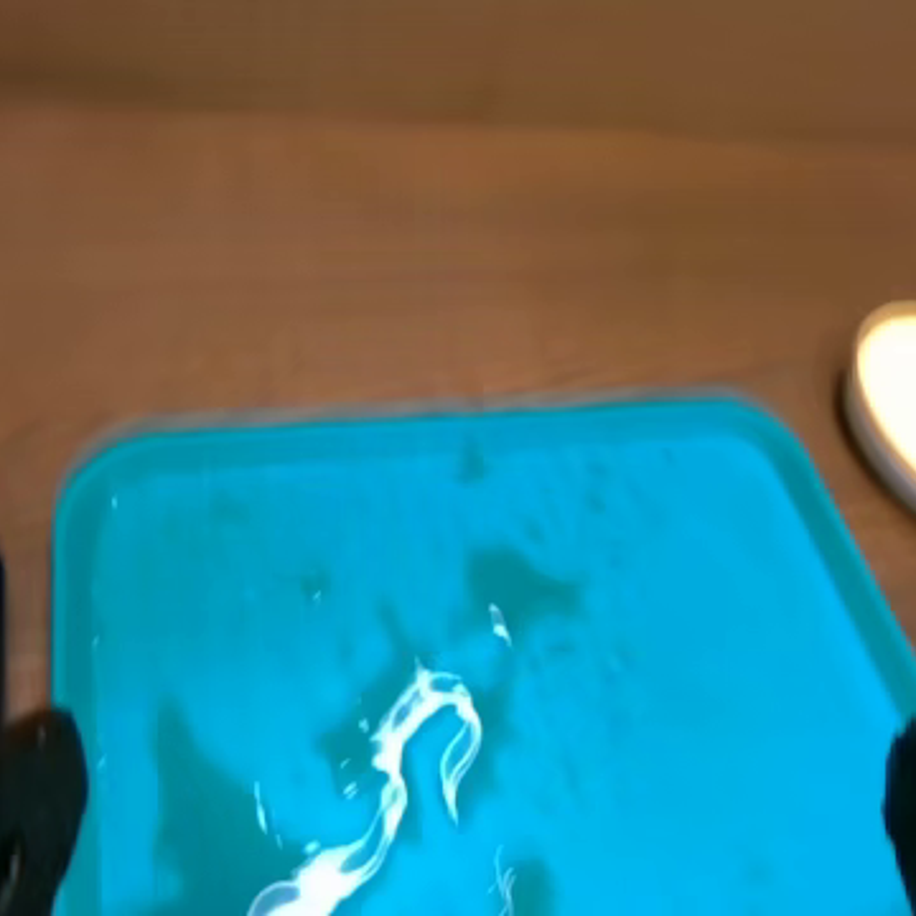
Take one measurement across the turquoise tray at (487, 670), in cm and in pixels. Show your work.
Real size ≈ 41.4 cm
Edge pixels: (54, 657), (912, 657)
Apparent size = 912 - 54 = 858 px
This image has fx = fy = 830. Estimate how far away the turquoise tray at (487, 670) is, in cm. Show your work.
Distance = focal length × real size / apparent size = 830 × 41.4 / 858 = 40.0 cm
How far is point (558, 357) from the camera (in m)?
0.516
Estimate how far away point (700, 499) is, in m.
0.477
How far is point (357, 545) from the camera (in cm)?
40.4
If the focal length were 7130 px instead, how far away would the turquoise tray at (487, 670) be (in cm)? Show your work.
Distance = focal length × real size / apparent size = 7130 × 41.4 / 858 = 344.0 cm
